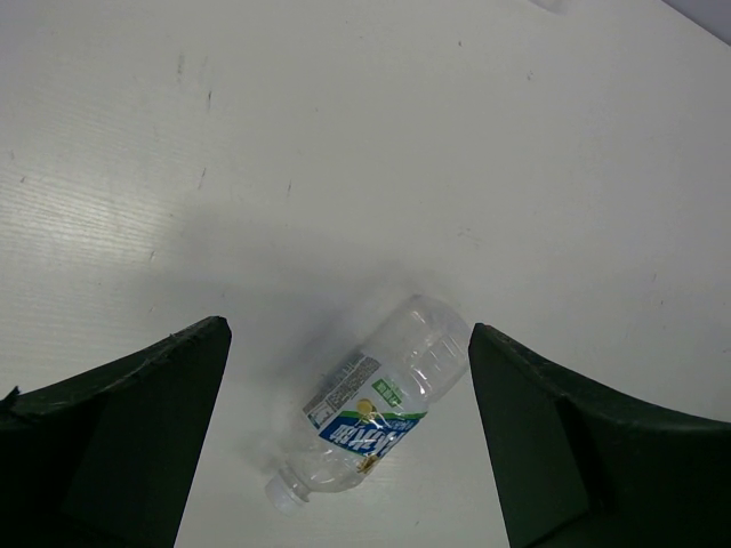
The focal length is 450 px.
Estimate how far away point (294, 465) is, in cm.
32.8
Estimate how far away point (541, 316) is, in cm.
44.9
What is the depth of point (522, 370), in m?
0.098
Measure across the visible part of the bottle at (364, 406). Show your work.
Actual size ≈ 21.7 cm
Edges: (271, 502), (456, 314)
Apparent size = √((456 - 271)² + (502 - 314)²) = 264 px
